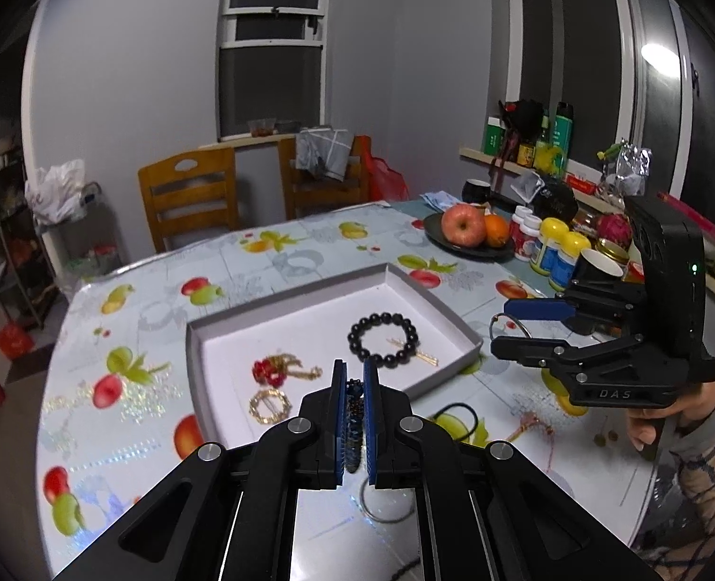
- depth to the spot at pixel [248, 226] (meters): 1.333
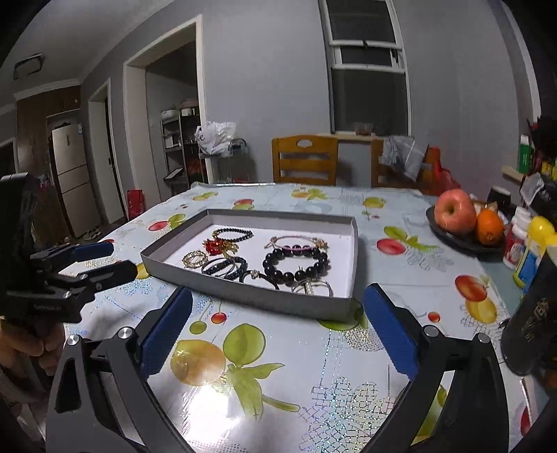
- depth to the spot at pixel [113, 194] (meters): 2.720
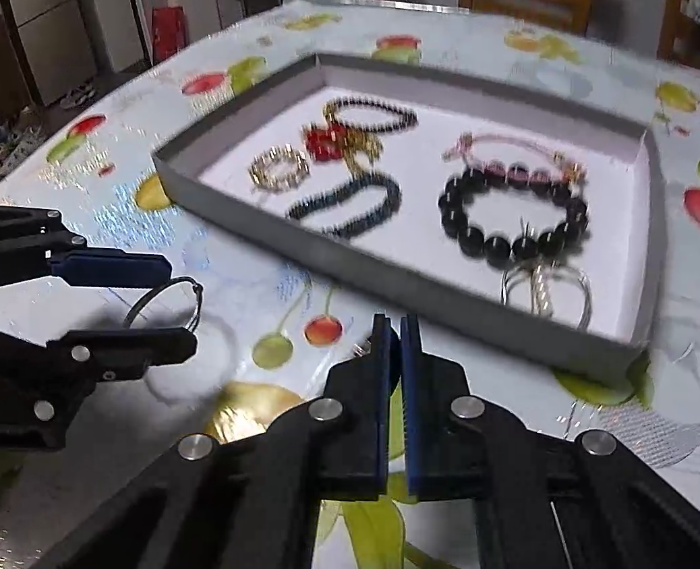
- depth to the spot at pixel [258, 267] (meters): 0.226
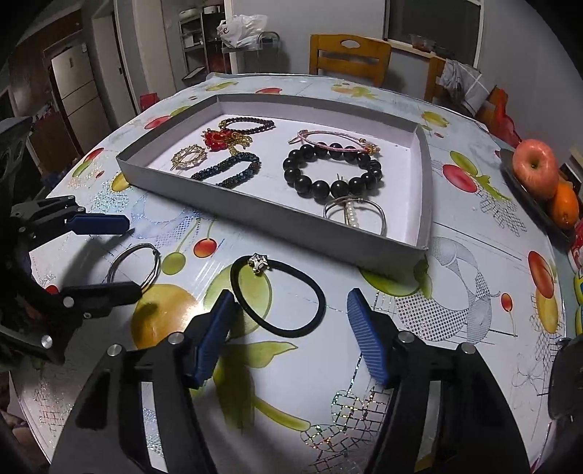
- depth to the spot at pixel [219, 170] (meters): 0.203
